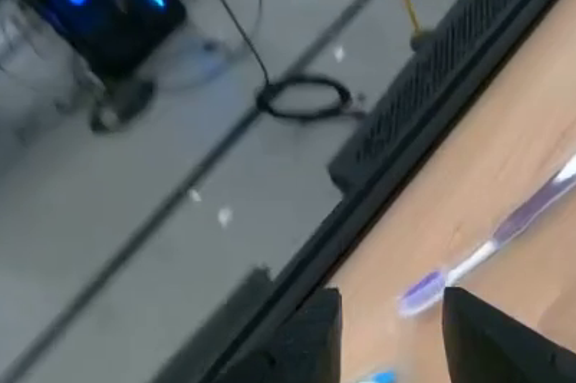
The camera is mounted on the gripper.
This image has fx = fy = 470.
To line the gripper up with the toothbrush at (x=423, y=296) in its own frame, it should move 1.2 inches to the right and 2.7 inches down.
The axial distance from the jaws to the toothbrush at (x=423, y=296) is 5.0 inches.
